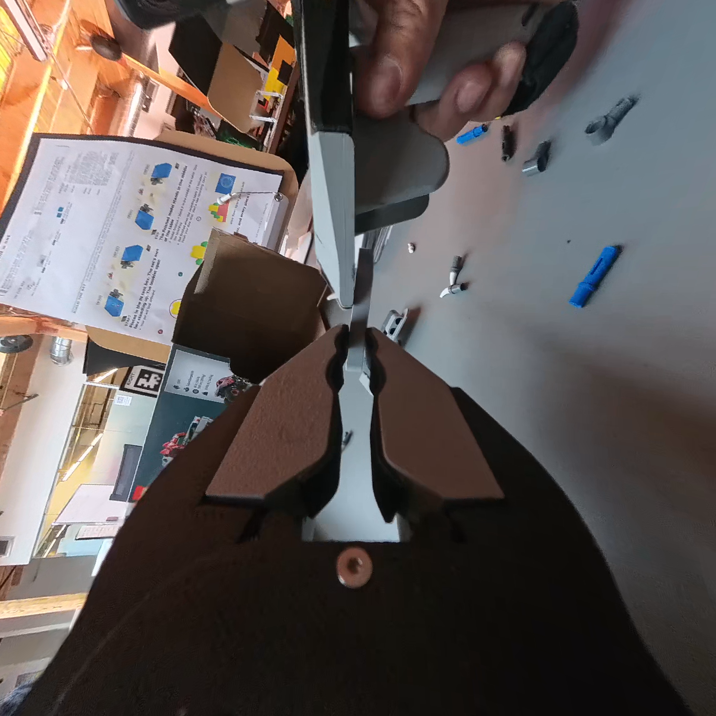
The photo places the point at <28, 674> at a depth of 4653 mm.
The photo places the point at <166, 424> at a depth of 328 mm.
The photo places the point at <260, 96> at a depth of 1692 mm.
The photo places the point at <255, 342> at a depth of 397 mm.
